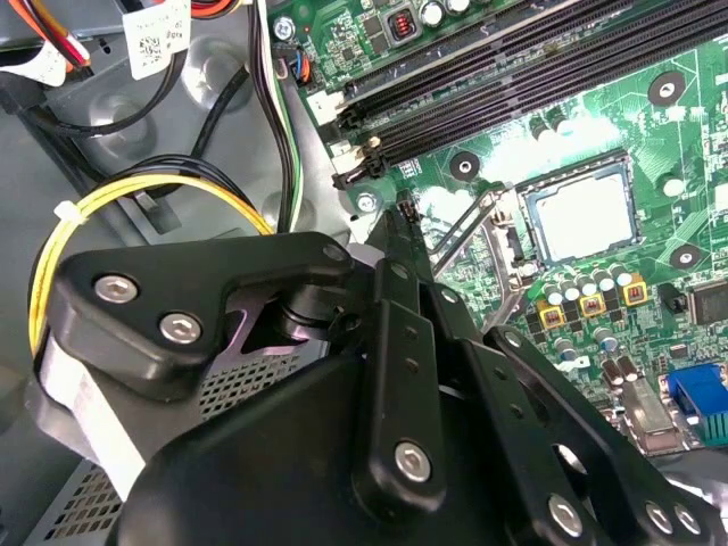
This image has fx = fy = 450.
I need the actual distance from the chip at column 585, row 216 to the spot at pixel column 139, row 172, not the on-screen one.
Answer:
0.165 m.
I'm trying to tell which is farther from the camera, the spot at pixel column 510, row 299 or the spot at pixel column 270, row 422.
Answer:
The spot at pixel column 510, row 299.
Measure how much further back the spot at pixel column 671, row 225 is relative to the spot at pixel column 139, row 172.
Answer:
0.051 m.
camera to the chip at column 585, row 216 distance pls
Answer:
0.182 m.
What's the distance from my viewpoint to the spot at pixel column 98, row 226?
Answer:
0.205 m.
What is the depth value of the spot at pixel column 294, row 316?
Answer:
0.113 m.
